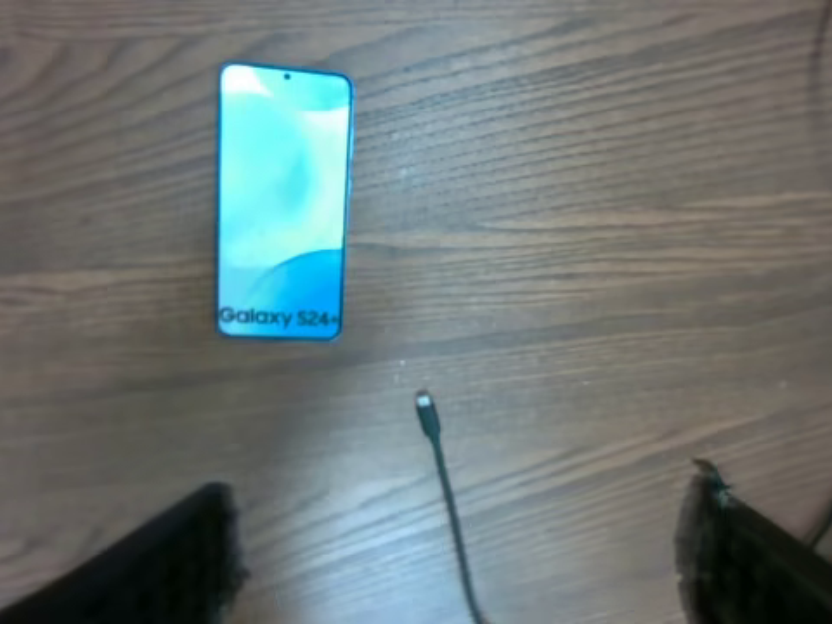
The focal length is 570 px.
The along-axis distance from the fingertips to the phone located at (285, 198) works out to 252 millimeters.
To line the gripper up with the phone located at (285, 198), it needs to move 90 millimeters left.
